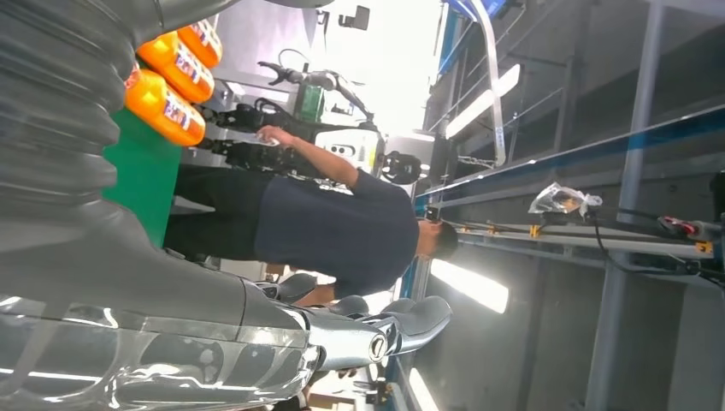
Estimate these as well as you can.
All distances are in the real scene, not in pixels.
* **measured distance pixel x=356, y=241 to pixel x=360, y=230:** 2.8 cm.
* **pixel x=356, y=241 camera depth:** 86.8 cm.
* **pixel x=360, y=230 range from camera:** 86.6 cm.
